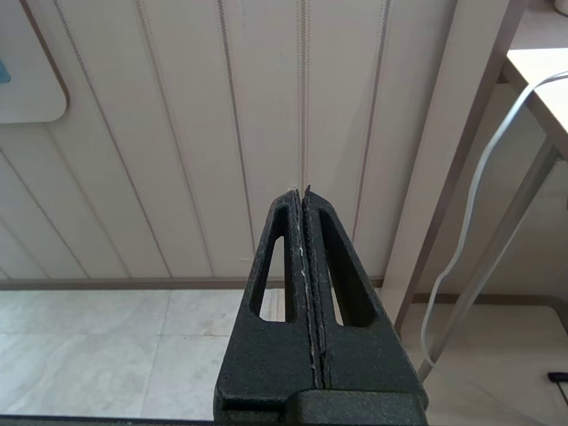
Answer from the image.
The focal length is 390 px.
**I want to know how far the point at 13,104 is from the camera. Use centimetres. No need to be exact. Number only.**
60

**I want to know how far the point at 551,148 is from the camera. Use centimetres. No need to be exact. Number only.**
34

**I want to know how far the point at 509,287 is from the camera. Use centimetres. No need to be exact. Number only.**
98

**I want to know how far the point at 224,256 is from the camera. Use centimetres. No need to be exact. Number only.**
91

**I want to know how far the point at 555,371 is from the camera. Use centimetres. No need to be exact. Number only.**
88

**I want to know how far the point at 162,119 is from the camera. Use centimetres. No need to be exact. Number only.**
65

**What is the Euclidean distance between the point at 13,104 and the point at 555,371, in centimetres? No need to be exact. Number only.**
121

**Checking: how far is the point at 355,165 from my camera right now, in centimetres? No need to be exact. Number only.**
72

